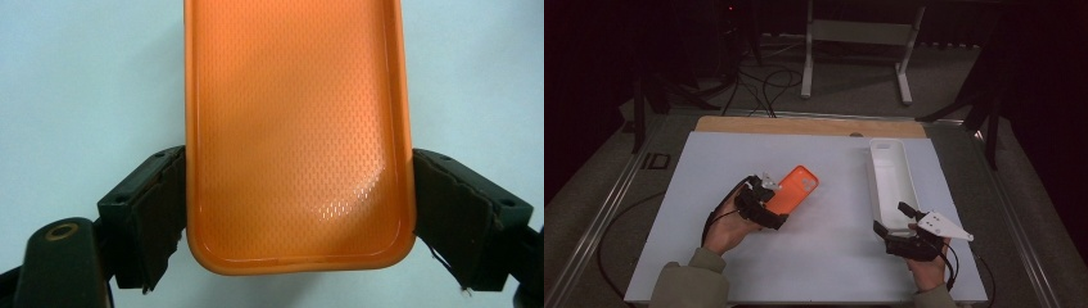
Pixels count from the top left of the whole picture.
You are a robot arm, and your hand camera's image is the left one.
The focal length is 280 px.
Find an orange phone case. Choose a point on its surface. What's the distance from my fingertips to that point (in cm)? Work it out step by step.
Where the fingertips would meet: pixel (296, 173), depth ≈ 11.4 cm
Orange phone case: pixel (298, 135), depth ≈ 9.3 cm
Forward = object depth - fingertip depth = 9.3 - 11.4 = -2.1 cm
Right of the fingertips ≈ -0.1 cm
Down from the fingertips ≈ -1.4 cm
Straight-line distance = √(forward² + right² + down²) = √((-2.1)² + (-0.1)² + (-1.4)²) = 2.5 cm
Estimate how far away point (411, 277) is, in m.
0.148
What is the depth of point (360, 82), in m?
0.092
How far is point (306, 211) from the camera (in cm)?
8.9
